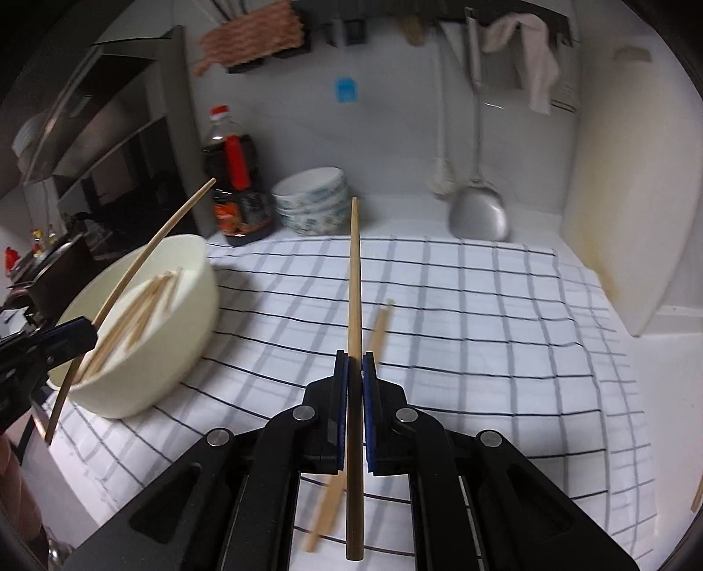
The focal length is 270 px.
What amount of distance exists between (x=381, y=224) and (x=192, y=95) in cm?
49.9

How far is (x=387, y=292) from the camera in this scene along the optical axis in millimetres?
314

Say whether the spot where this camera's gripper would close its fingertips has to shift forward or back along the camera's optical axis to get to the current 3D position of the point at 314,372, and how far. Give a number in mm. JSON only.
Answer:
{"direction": "forward", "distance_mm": 111}

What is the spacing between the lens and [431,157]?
39.5 centimetres

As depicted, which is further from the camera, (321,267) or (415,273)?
(321,267)

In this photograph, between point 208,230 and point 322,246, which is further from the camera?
point 208,230

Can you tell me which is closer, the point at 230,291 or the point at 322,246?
the point at 230,291

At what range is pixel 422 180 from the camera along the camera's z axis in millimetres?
427

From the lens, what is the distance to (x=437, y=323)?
0.269m

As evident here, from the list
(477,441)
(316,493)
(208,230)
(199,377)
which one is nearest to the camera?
(477,441)

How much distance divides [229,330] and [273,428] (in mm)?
252

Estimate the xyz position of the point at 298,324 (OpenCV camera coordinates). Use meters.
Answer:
(-0.059, 0.027, 0.289)

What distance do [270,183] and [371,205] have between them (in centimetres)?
20.8

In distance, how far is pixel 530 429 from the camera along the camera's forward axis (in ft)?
0.542

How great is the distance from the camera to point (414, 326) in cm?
26.9

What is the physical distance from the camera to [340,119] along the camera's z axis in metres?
0.385

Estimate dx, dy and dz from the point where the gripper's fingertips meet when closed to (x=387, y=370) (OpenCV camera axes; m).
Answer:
(0.030, 0.026, 0.104)

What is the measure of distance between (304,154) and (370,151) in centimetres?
12.2

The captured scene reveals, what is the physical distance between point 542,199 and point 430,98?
10.49 inches

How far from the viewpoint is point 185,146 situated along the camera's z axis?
0.403m

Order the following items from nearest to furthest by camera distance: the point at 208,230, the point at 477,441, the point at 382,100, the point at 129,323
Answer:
the point at 477,441 < the point at 129,323 < the point at 382,100 < the point at 208,230

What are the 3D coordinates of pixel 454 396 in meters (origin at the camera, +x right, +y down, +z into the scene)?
(0.085, 0.080, 0.204)

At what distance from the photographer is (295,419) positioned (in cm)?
7.4

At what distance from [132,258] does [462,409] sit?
1.654ft

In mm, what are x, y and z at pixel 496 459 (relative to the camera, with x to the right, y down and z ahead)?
(39, 43, 56)

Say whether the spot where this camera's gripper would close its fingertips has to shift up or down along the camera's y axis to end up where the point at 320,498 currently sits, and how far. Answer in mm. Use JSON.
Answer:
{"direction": "down", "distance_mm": 101}

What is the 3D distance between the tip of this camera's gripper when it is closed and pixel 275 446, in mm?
70
